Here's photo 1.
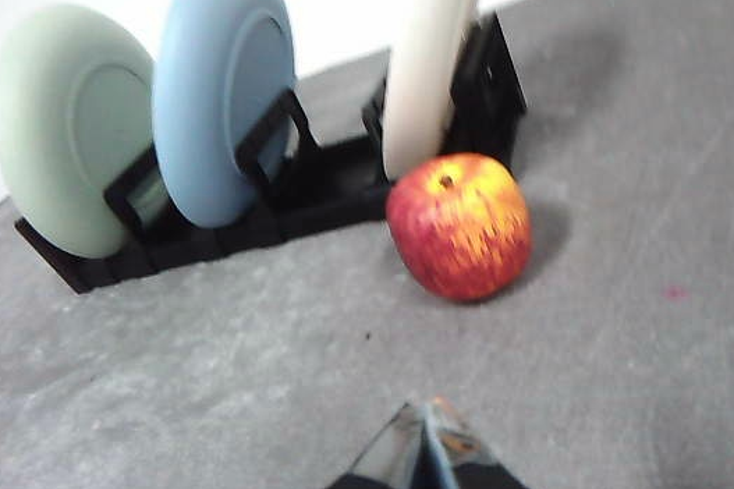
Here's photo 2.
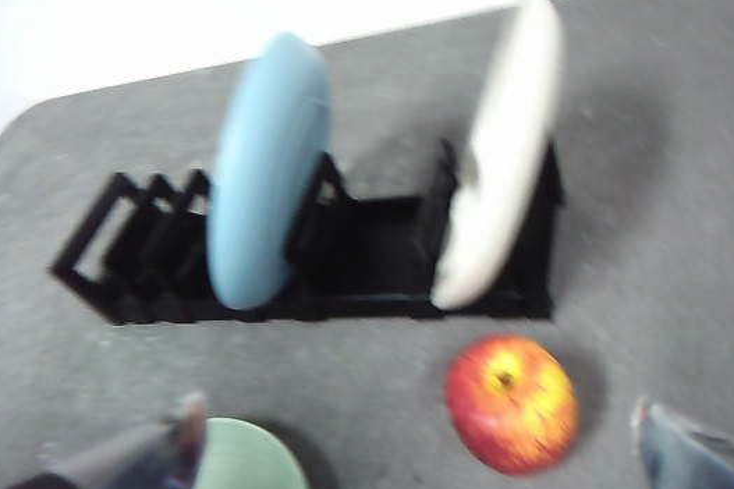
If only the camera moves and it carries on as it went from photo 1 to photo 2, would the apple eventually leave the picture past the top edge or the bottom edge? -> the bottom edge
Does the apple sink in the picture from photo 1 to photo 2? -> yes
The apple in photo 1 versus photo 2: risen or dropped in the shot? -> risen
